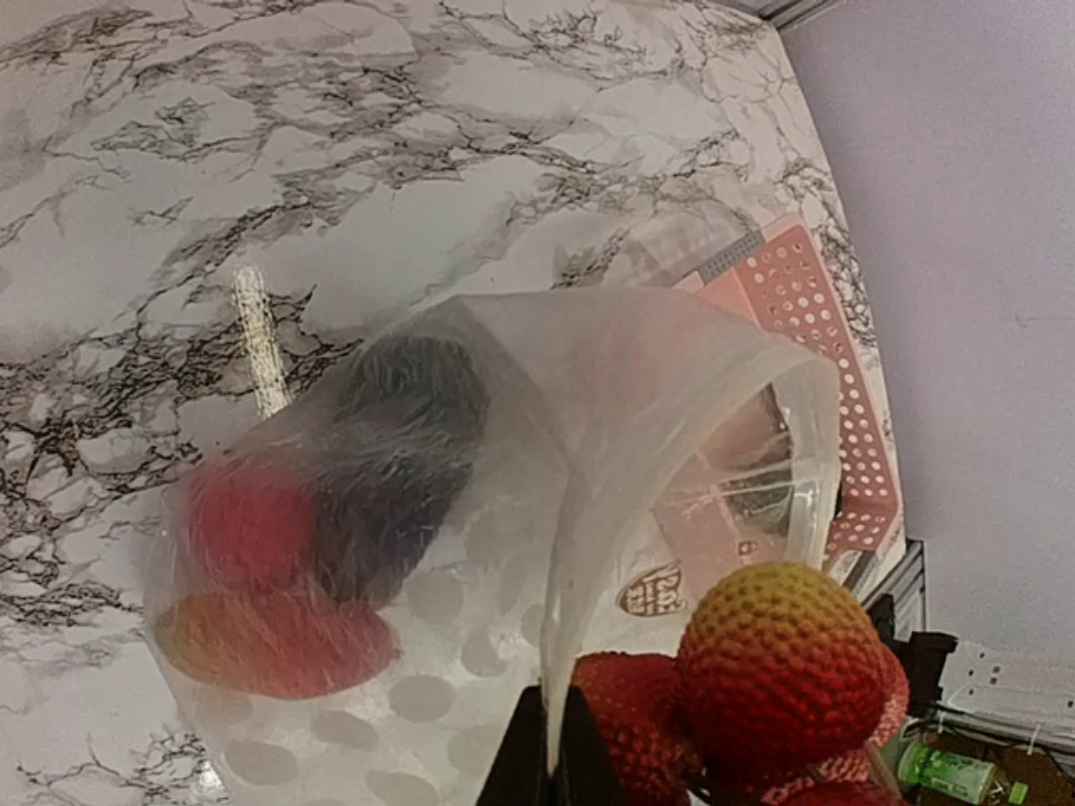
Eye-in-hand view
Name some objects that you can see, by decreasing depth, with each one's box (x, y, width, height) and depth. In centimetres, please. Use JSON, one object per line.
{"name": "pink perforated plastic basket", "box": [677, 218, 225, 343], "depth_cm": 43.1}
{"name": "red fruit", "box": [679, 563, 206, 225], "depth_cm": 7.8}

